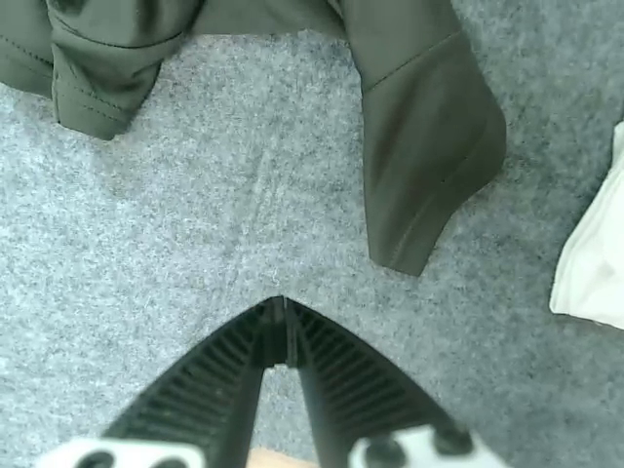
the dark shirt at pixel [418, 145] vs pixel [391, 274], which is further away
pixel [391, 274]
How far is pixel [311, 34] from me, looking through this camera?
21.2 cm
please estimate depth for the bare table at pixel [147, 245]
23.3 cm
What's the z-distance of pixel [268, 70] from the camera?
21.6 cm
So how far is the dark shirt at pixel [418, 145] from the bare table at pixel [147, 245]?
14.7 cm
Taking pixel [290, 356] as the closer one, how much farther is pixel [572, 331]?
12.0 cm
